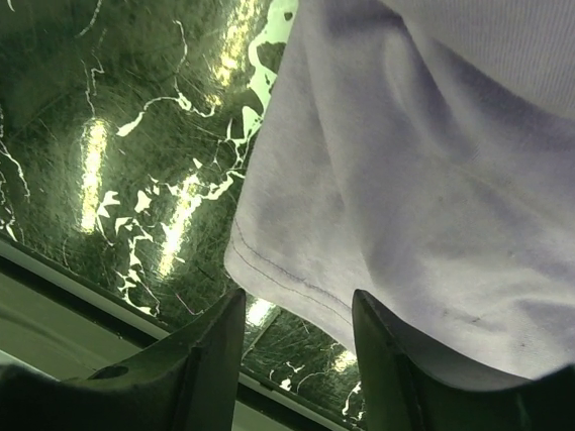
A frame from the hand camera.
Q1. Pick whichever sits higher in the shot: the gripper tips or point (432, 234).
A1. In the shot, point (432, 234) appears higher than the gripper tips.

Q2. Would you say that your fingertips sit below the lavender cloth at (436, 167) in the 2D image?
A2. Yes.

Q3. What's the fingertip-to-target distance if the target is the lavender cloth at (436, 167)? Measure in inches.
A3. The gap between the jaw tips and the lavender cloth is about 2.7 in.

